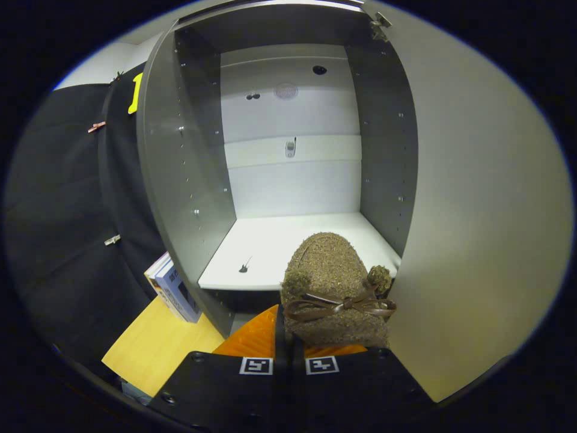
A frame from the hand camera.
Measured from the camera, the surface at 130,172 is six hundred eight millimetres away.
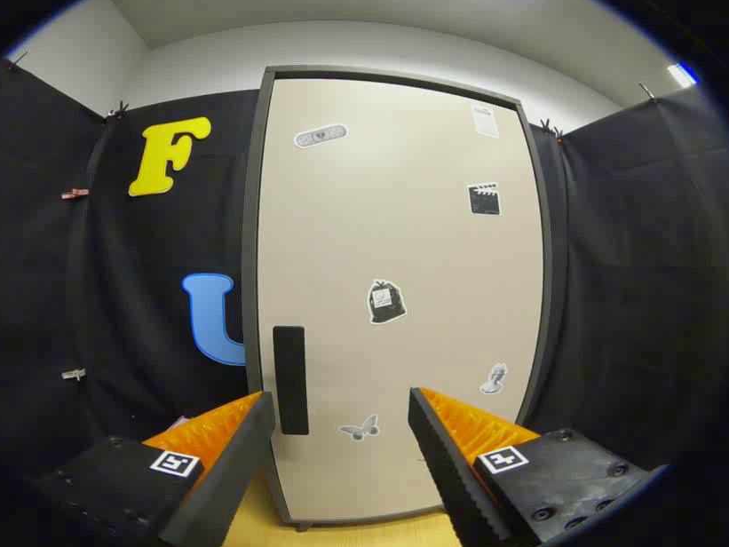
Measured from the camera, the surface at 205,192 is seven hundred five millimetres away.
